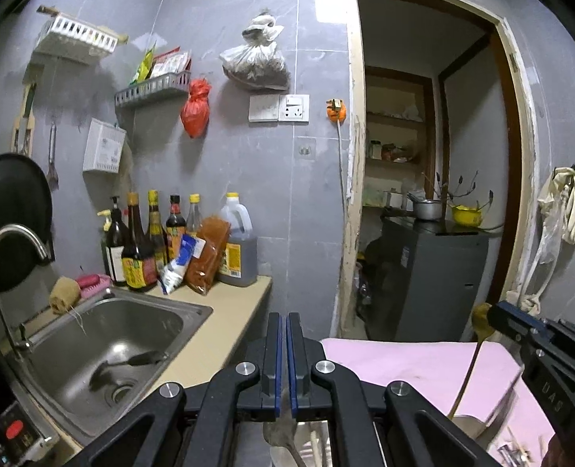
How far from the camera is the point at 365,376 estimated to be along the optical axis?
1.086 ft

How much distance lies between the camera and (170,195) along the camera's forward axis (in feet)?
2.360

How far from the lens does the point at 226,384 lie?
0.063m

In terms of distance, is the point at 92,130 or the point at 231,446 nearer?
the point at 231,446

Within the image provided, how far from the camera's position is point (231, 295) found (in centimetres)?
60.2

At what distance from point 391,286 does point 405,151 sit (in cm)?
120.0

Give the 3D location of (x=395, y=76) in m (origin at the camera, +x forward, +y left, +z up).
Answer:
(1.598, -0.909, 1.349)

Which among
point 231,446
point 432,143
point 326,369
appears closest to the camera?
point 231,446

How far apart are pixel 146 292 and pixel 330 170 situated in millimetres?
614

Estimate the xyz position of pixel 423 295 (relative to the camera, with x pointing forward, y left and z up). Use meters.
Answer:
(1.047, -0.681, -0.294)

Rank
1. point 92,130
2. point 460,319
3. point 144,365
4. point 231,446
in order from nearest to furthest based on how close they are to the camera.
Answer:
point 231,446, point 144,365, point 92,130, point 460,319

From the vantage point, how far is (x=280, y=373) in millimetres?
74

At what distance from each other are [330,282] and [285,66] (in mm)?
650

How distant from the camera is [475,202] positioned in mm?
1176

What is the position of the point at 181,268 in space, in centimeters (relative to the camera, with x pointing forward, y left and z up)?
(61.0, 28.4, -8.9)

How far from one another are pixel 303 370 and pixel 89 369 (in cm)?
65.2

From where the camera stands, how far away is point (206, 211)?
2.411 feet

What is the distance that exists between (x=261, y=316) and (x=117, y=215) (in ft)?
1.842

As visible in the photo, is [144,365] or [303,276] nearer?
[144,365]

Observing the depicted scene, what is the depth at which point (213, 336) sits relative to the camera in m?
0.426

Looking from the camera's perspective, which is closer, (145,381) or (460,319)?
(145,381)

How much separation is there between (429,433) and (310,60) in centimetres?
80.4

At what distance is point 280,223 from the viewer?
2.334 feet
